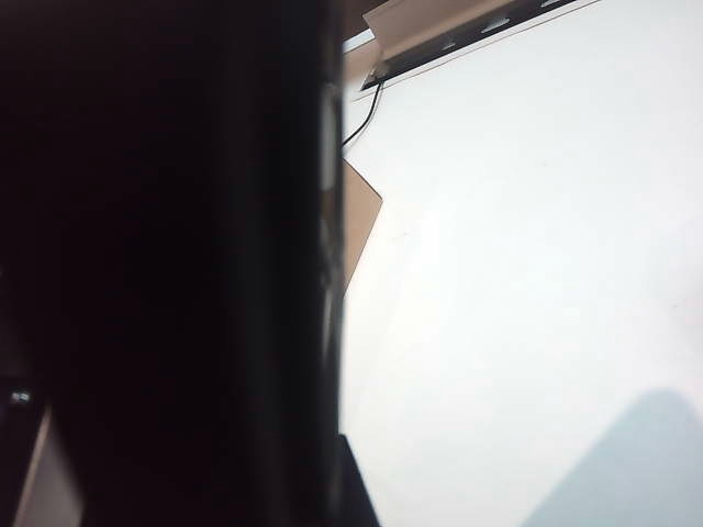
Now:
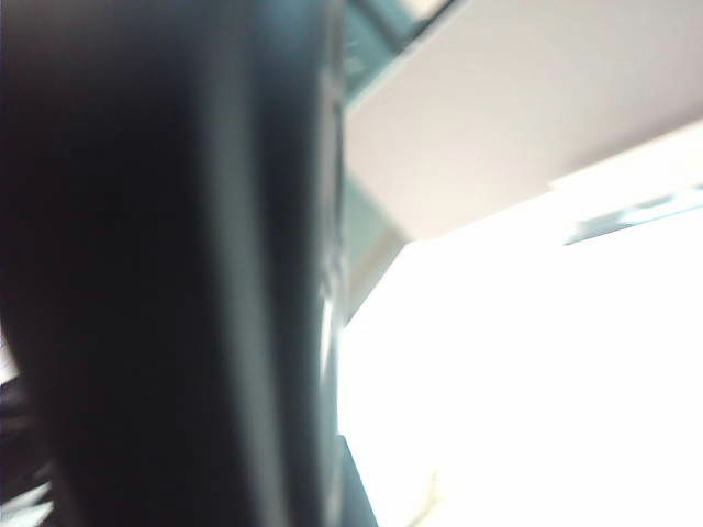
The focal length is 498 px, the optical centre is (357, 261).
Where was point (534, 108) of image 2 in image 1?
out of view
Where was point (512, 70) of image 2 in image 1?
out of view
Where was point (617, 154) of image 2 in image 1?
out of view
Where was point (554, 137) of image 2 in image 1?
out of view
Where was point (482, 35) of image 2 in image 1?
out of view
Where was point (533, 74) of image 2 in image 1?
out of view
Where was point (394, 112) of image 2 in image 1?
out of view
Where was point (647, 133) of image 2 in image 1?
out of view
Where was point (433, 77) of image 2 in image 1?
out of view
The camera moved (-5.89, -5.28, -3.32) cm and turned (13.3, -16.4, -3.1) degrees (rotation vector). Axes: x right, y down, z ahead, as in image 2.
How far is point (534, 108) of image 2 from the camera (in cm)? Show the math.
In image 1: out of view, so can't triangulate
Depth by eye ≈ 72.3 cm
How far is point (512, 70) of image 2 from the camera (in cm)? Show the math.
In image 1: out of view, so can't triangulate
Depth by eye ≈ 69.9 cm
